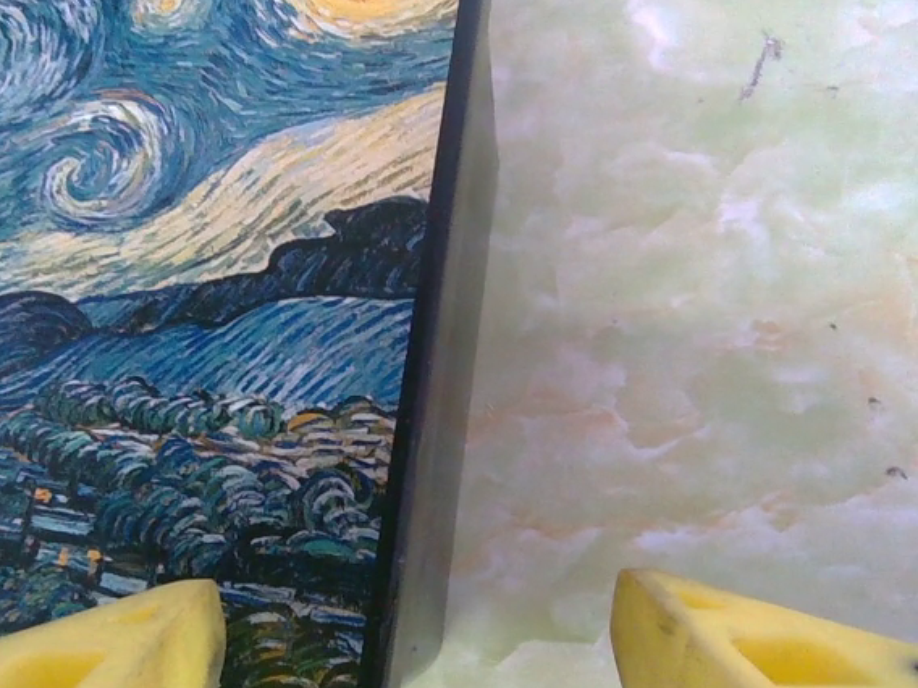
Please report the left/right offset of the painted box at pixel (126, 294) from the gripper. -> The lateral shift required before the jaws line up with the painted box at pixel (126, 294) is 5.5 cm left.
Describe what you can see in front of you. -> A dark-edged panel printed with a swirling blue and yellow painted landscape lies on a pale marbled surface, with two yellow gripper fingers at the bottom of the view.
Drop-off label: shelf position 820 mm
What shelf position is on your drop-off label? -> The label gives a shelf position of 820 mm.
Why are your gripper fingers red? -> They're yellow, not red.
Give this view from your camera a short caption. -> Yellow gripper fingers poised over the edge of a Starry Night print.
